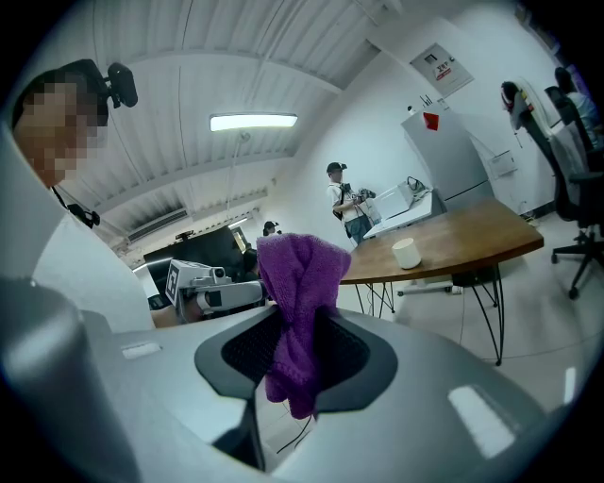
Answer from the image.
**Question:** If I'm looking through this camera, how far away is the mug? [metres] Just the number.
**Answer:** 0.47

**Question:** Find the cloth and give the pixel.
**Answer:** 293,311

